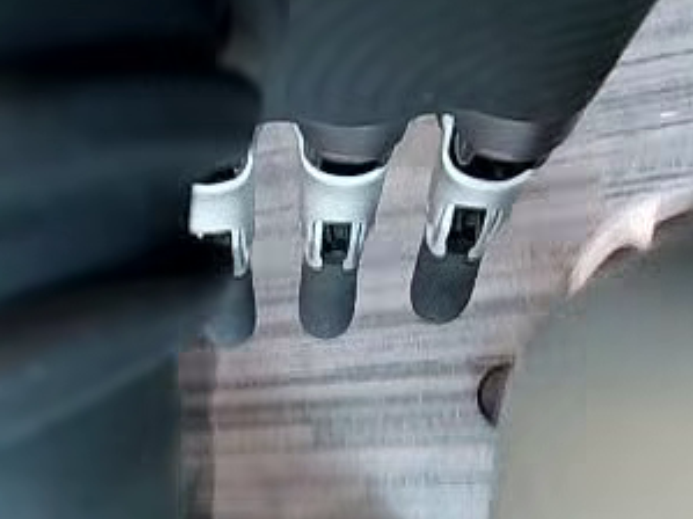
estimated depth of the spot at pixel (309, 459): 57.7 cm
Distance (the spot at pixel (5, 70), the spot at pixel (411, 42)): 4.7 cm
distance camera to the spot at pixel (680, 123): 58.0 cm
proximity winner the spot at pixel (413, 91) vs the spot at pixel (228, 378): the spot at pixel (413, 91)
camera range gap the spot at pixel (411, 42) over the spot at pixel (5, 70): 3.5 cm
distance the spot at pixel (228, 378) to the spot at pixel (413, 91): 55.8 cm
lens-to-spot at pixel (664, 413) distance: 9.2 cm
